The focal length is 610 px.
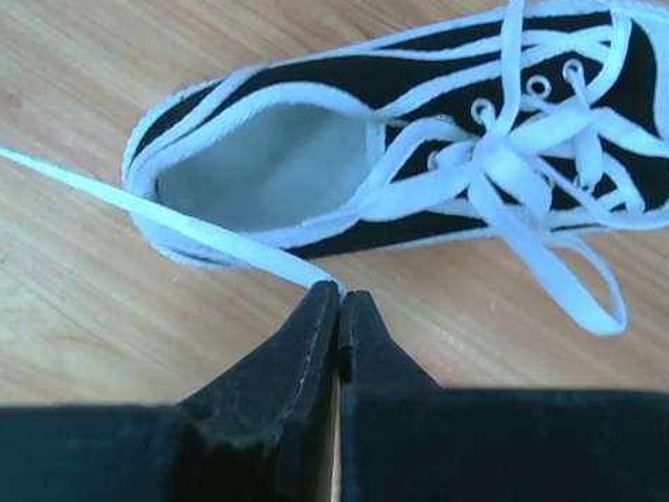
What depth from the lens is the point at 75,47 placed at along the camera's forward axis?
0.262 metres

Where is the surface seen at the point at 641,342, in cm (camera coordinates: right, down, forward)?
(14.1, 4.2, 27.2)

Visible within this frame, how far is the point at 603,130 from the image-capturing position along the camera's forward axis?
0.204 meters

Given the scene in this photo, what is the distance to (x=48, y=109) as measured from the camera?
266 mm

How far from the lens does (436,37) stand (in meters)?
0.214

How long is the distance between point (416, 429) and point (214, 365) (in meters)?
0.258

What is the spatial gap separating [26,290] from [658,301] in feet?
0.936

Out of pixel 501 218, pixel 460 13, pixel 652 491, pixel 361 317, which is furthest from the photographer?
pixel 460 13

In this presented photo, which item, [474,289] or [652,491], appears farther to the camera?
[474,289]

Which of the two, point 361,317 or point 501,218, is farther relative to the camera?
point 501,218

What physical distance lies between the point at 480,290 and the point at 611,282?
0.056 meters

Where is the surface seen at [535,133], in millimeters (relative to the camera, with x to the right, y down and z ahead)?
(65, -38, 190)

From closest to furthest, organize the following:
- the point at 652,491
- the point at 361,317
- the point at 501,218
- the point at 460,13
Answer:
the point at 652,491 < the point at 361,317 < the point at 501,218 < the point at 460,13

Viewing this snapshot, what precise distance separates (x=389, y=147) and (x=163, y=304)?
0.141 m

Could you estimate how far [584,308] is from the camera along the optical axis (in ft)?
0.602

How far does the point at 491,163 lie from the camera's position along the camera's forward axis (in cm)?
17.6

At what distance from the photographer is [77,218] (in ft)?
0.896

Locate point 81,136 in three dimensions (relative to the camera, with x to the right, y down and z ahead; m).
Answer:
(-0.110, -0.050, 0.267)

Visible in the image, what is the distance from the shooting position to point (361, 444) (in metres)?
0.033

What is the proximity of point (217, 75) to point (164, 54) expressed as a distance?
24 millimetres

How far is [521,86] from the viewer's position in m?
0.212

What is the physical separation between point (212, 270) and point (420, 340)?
3.87 inches

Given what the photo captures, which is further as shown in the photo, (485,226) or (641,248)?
(641,248)
